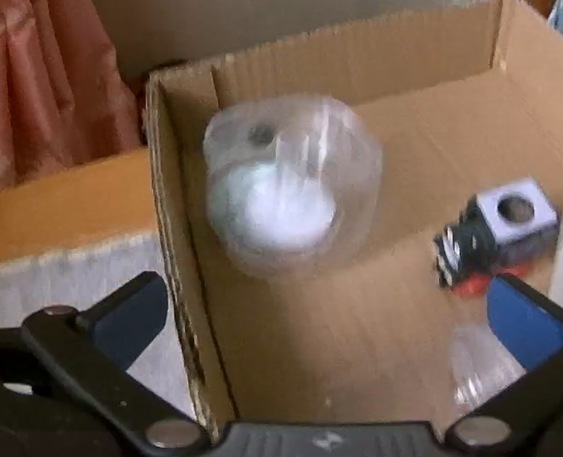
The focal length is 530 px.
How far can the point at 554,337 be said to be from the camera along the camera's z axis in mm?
96

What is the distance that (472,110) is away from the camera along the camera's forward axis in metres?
0.325

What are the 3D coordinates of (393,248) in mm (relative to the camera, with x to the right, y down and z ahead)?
(58, 11, 268)

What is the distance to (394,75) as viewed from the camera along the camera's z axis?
0.326 m

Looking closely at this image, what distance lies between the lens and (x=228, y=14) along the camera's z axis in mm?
771

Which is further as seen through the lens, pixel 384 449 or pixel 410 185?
pixel 410 185

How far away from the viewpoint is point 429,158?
0.304 metres

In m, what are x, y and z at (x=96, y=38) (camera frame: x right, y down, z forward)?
(-0.236, -0.229, 0.597)

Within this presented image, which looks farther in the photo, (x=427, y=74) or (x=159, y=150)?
(x=427, y=74)

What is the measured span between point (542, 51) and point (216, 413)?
0.282m

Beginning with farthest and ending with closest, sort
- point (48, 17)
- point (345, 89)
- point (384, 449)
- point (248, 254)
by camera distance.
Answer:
point (48, 17) → point (345, 89) → point (248, 254) → point (384, 449)

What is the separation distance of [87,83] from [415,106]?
17.43 inches

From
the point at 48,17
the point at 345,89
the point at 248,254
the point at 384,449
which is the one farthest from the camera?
the point at 48,17

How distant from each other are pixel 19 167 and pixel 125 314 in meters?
0.496

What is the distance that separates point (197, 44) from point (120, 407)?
81.4 centimetres

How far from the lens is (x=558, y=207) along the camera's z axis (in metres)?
0.267

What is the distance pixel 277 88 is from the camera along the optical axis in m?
0.309

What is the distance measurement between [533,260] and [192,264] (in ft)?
0.515

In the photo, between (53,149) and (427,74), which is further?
(53,149)

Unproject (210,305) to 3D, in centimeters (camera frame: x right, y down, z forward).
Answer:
(-3.5, 3.9, 25.8)

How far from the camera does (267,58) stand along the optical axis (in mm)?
291

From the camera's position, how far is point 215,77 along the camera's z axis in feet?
0.952

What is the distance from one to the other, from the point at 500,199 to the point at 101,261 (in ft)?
0.703
